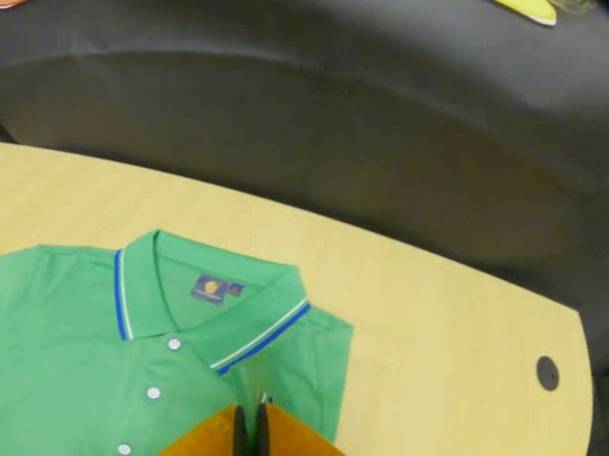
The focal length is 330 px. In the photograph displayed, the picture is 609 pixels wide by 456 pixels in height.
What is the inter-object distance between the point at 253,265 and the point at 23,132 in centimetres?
48.3

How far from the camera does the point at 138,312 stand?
0.223 meters

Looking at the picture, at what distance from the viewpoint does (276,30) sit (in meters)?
0.259

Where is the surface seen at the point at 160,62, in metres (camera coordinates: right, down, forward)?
(-0.148, -0.222, 0.291)

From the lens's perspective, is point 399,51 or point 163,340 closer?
point 163,340

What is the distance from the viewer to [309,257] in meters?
0.330

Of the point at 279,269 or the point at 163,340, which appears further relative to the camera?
the point at 279,269

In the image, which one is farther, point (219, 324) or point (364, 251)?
point (364, 251)

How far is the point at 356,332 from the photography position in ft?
0.886

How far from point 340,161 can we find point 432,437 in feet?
1.052

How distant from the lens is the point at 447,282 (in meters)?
0.357

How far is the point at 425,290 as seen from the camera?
0.335 m

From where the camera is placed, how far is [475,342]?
0.294 m

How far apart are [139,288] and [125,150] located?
0.254m

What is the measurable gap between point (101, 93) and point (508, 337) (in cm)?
61.4

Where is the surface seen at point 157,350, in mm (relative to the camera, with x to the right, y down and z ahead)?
(-108, 104, 204)

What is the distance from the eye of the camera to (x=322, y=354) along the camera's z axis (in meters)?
0.240

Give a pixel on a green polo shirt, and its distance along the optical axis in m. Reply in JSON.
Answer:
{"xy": [58, 381], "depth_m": 0.152}
